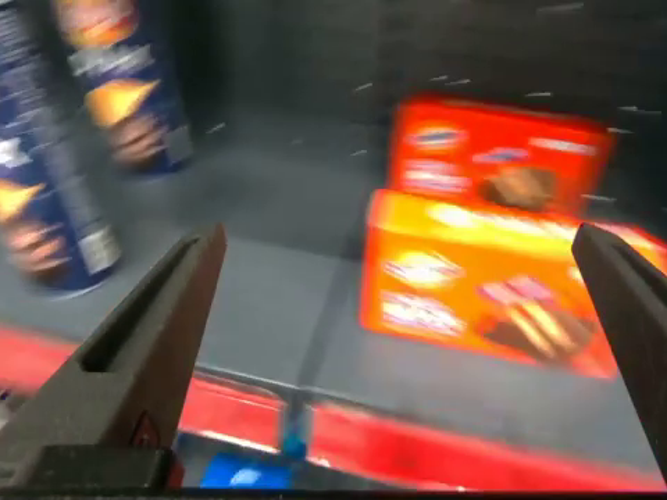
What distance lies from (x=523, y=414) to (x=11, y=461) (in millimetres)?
283

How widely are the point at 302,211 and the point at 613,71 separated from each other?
0.302 meters

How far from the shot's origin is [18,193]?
1.030ft

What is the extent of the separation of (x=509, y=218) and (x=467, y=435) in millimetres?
135

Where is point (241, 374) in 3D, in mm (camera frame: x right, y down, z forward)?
(-61, 83, 310)

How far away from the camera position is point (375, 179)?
467 mm

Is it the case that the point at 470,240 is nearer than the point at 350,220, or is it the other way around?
the point at 470,240

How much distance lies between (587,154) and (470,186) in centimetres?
10.7

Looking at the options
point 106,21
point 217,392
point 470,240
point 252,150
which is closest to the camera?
point 470,240

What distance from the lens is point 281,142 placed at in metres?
0.518

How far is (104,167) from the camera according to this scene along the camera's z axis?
49.7 centimetres

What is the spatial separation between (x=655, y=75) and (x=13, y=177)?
493 millimetres

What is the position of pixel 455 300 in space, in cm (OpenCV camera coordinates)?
(7.8, 3.2, 28.2)

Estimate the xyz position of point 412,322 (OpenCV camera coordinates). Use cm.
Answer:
(5.4, 5.0, 30.7)

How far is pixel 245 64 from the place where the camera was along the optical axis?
18.61 inches

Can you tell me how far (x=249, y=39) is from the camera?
454 mm

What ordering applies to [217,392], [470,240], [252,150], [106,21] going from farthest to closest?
[252,150], [106,21], [217,392], [470,240]

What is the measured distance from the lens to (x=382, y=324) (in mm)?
316

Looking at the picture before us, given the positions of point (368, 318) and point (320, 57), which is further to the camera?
point (320, 57)

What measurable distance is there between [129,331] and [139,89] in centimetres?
39.7

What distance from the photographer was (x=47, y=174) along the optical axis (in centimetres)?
31.6

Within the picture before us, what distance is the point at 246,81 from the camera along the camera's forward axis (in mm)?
485
